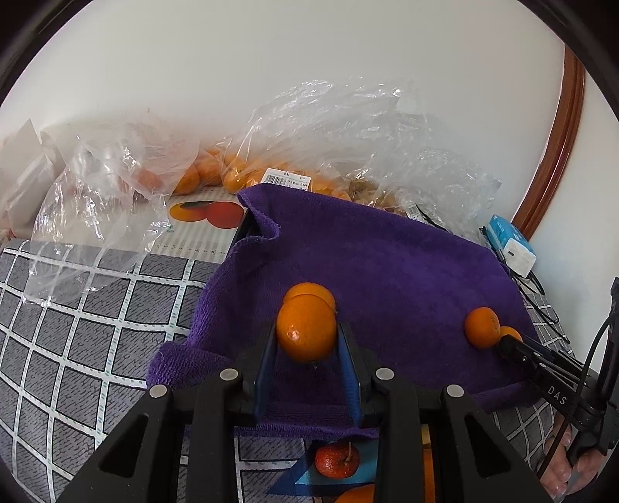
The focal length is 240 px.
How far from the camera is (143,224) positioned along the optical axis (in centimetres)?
16.2

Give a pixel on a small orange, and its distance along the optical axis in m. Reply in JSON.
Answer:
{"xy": [307, 333], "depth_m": 0.105}

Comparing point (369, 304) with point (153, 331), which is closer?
point (153, 331)

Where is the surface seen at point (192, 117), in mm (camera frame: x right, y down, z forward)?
(-173, -231, 278)

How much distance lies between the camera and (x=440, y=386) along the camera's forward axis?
14.3 centimetres

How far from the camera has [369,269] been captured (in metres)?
0.221

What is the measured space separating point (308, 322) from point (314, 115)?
0.279 metres

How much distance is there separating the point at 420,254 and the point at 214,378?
261mm

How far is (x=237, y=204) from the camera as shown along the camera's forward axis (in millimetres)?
263

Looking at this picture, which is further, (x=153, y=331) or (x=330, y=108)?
(x=330, y=108)

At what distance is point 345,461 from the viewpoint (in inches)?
3.47

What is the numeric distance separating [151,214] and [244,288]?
0.318ft

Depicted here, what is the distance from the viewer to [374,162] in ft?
1.032

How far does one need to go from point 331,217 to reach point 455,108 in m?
0.342

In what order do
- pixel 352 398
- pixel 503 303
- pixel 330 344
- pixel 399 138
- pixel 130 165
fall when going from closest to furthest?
1. pixel 352 398
2. pixel 330 344
3. pixel 130 165
4. pixel 503 303
5. pixel 399 138

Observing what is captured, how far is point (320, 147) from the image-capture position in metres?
0.292

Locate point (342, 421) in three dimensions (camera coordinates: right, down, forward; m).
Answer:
(0.017, 0.070, 0.092)

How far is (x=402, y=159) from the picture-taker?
1.015ft

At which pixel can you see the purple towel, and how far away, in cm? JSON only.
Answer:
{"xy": [387, 263], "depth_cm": 23.6}
